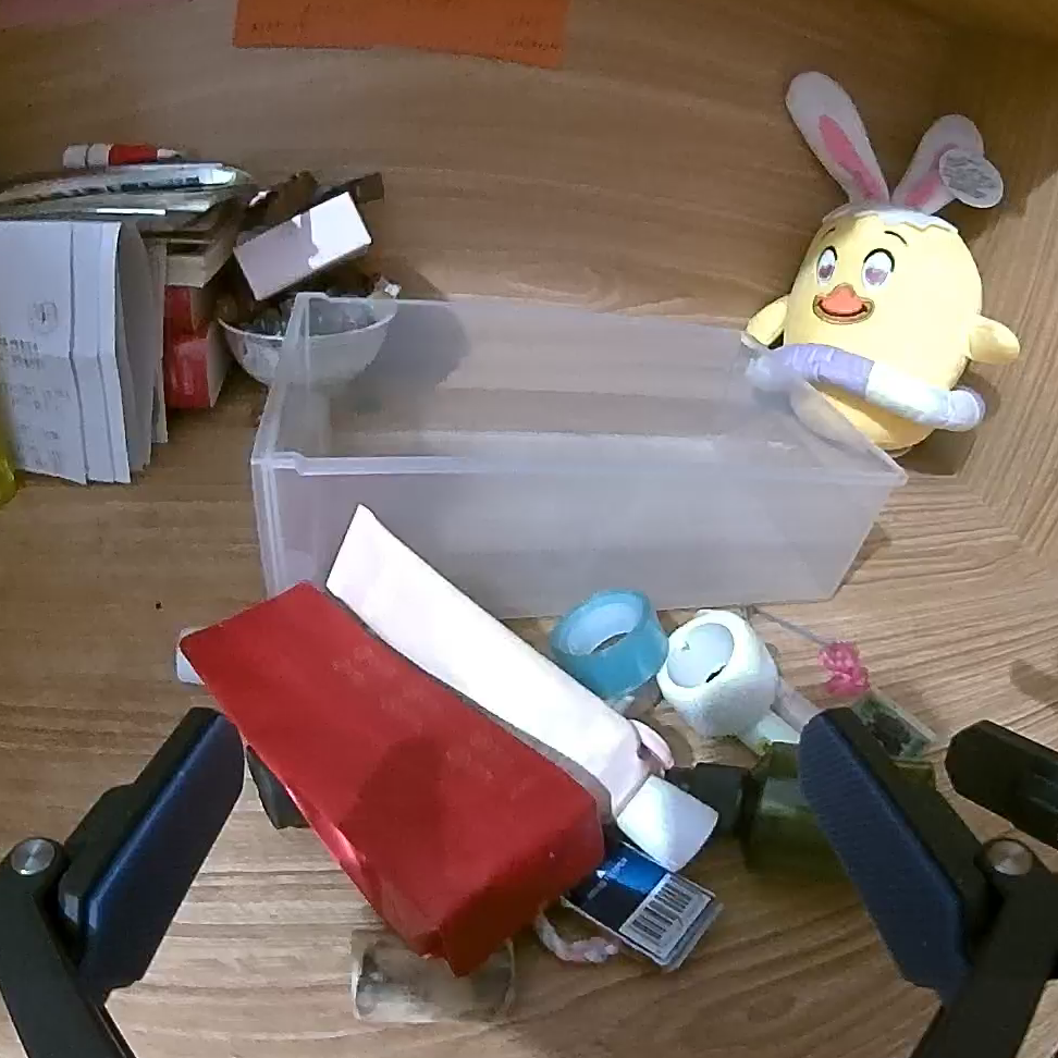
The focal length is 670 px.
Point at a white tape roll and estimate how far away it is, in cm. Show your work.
Pixel: (717, 677)
Endpoints: (678, 712), (758, 637)
Apparent size = √((758 − 678)² + (712 − 637)²) = 110 px
Physical size ≈ 3.7 cm
Distance from the camera = focal length × physical size ÷ apparent size = 670 × 3.7 ÷ 110 = 22.5 cm
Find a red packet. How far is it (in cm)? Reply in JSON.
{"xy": [457, 829], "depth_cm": 14.4}
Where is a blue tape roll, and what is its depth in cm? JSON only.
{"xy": [609, 643], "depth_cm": 22.9}
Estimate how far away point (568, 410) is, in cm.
38.3
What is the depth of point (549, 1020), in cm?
14.0
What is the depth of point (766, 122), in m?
0.403
